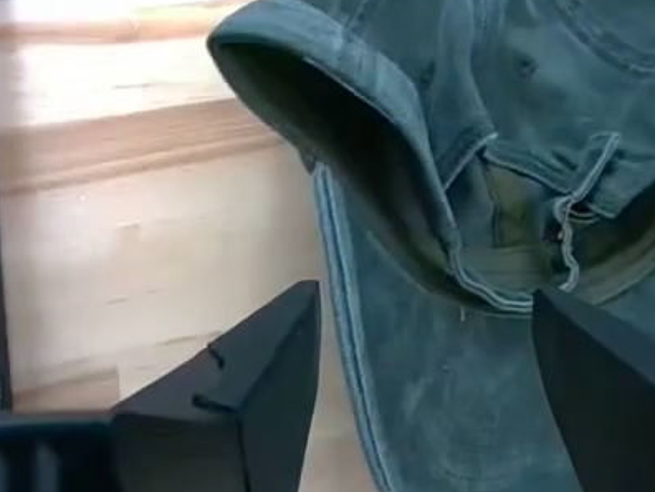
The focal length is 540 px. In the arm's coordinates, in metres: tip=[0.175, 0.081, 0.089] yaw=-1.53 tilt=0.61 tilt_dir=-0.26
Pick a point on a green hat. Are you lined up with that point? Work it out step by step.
Green hat: pixel (546, 159)
Going straight down, the gripper lands at: (376, 320)
Offset right in the picture ≈ 0.075 m
Offset up in the picture ≈ 0.066 m
Picture right, in the arm's axes = (cos(yaw), sin(yaw)) = (cos(-1.53), sin(-1.53)) = (0.041, -0.999)
Picture up, in the arm's axes = (-sin(yaw), cos(yaw)) = (0.999, 0.041)
Move = offset right * picture right + offset up * picture up = 0.075 * (0.041, -0.999) + 0.066 * (0.999, 0.041) = (0.069, -0.072) m
Target = tip + move = (0.175, 0.081) + (0.069, -0.072) = (0.244, 0.009) m
Distance to move = sqrt(0.069^2 + (-0.072)^2) = 0.100 m
Lined up (within 0.02 m)? 0.100 >= 0.02, so no
